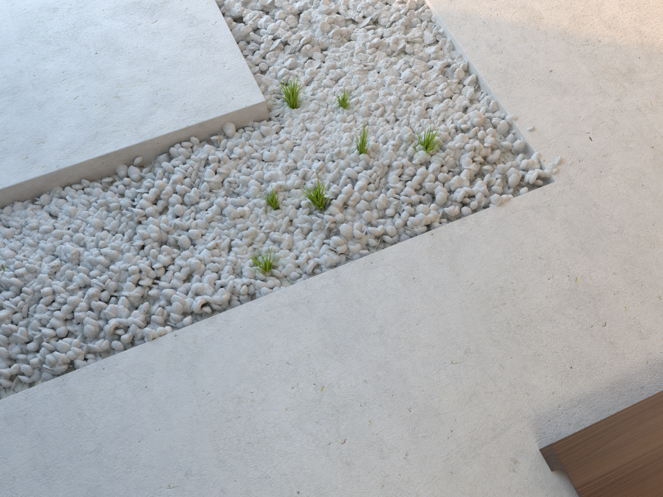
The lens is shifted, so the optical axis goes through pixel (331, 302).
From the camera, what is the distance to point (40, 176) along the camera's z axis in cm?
197

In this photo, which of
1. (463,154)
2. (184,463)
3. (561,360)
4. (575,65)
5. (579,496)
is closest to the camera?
(579,496)

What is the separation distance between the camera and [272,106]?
87.4 inches

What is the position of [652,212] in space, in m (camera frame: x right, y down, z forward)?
(1.12, -0.31, 1.99)

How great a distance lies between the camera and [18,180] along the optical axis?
1.96 m

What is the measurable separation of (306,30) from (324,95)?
38 cm

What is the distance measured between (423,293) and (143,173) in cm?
110

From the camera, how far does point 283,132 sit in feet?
7.03

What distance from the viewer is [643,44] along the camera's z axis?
2304 millimetres

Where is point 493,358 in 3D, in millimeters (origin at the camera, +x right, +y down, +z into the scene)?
(503, 174, 1781)

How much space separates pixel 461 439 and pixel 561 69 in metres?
1.53

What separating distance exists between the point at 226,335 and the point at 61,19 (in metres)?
1.50

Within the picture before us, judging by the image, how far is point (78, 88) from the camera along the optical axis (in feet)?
6.97

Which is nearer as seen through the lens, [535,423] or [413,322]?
[535,423]

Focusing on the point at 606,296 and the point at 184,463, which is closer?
the point at 184,463

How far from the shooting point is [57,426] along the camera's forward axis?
169cm

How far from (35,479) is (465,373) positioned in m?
1.30

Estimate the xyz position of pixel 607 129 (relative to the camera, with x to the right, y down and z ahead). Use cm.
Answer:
(103, -65, 213)

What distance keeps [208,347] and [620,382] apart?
128 centimetres

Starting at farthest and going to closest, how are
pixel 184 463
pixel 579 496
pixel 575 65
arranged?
pixel 575 65, pixel 184 463, pixel 579 496

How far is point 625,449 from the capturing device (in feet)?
5.16

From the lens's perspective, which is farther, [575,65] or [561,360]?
[575,65]

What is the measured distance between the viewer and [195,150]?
83.2 inches
